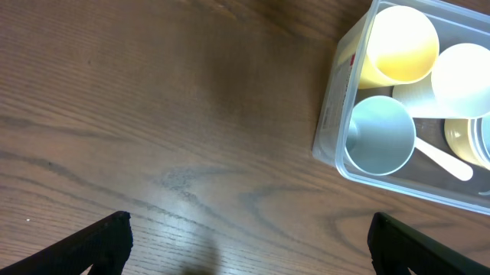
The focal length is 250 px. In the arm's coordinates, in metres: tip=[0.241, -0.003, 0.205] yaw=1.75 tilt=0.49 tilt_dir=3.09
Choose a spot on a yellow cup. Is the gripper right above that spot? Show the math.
Yellow cup: pixel (402, 52)
Where the gripper would land: (224, 167)
Error right in the image: about 0.186 m
Error up in the image: about 0.130 m
Image right, in the arm's axes = (cos(yaw), sin(yaw)) = (cos(1.75), sin(1.75)) = (-0.178, 0.984)
Image up, in the arm's axes = (-sin(yaw), cos(yaw)) = (-0.984, -0.178)
Move = error right * image right + error up * image up = 0.186 * (-0.178, 0.984) + 0.130 * (-0.984, -0.178) = (-0.161, 0.160) m
Goal = tip + move = (0.241, -0.003) + (-0.161, 0.160) = (0.080, 0.157) m
Distance to move = sqrt((-0.161)^2 + 0.160^2) = 0.227 m
Lined up (within 0.02 m)? 0.227 >= 0.02, so no
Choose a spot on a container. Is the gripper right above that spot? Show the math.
Container: pixel (423, 180)
Where the gripper would land: (224, 167)
Error right in the image: about 0.269 m
Error up in the image: about -0.018 m
Image right, in the arm's axes = (cos(yaw), sin(yaw)) = (cos(1.75), sin(1.75)) = (-0.178, 0.984)
Image up, in the arm's axes = (-sin(yaw), cos(yaw)) = (-0.984, -0.178)
Move = error right * image right + error up * image up = 0.269 * (-0.178, 0.984) + (-0.018) * (-0.984, -0.178) = (-0.030, 0.268) m
Goal = tip + move = (0.241, -0.003) + (-0.030, 0.268) = (0.211, 0.265) m
Distance to move = sqrt((-0.030)^2 + 0.268^2) = 0.270 m
Lined up (within 0.02 m)? 0.270 >= 0.02, so no
